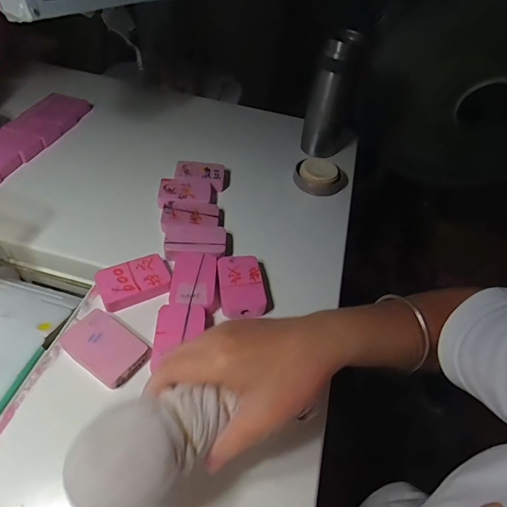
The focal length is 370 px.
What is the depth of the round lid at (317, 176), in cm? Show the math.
Endpoints: (293, 177), (347, 177)
Physical size ≈ 8.1 cm
Size in pixels = 347 - 293 = 54 px
Depth = focal length × physical size / size in pixels = 370 × 8.1 / 54 = 55.5 cm
